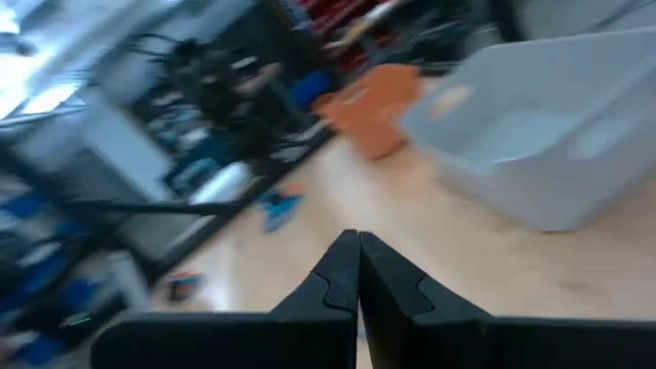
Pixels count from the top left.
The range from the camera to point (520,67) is 34 cm.
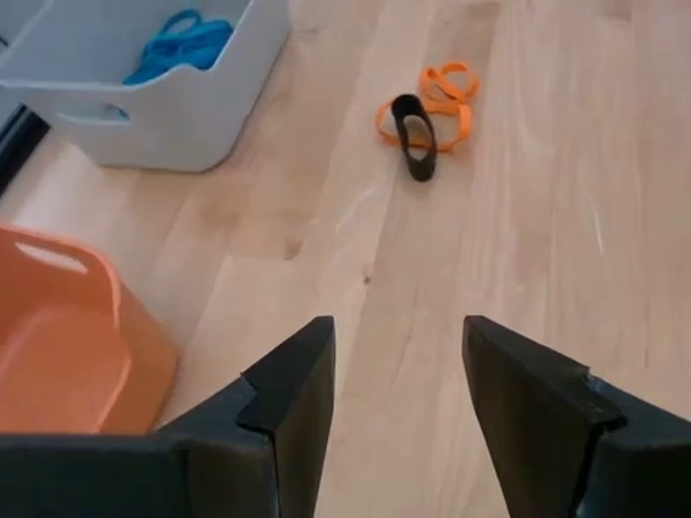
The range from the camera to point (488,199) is 27 cm.
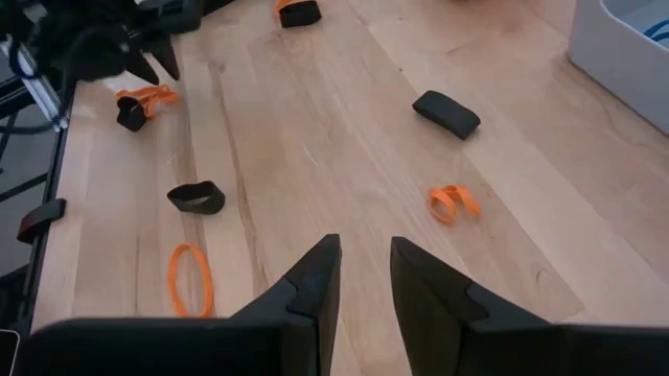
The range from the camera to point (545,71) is 29 cm.
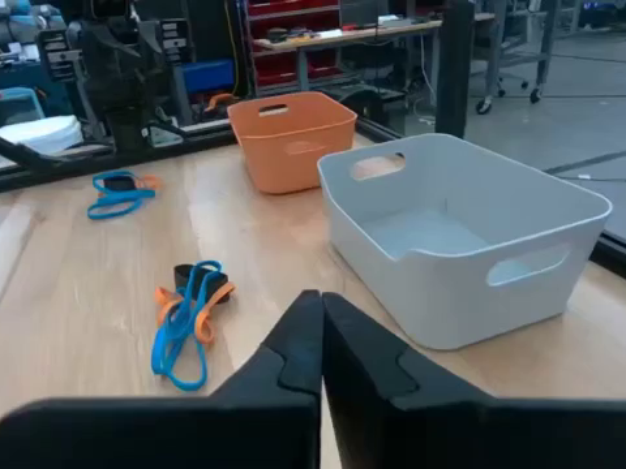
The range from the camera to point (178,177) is 61 cm.
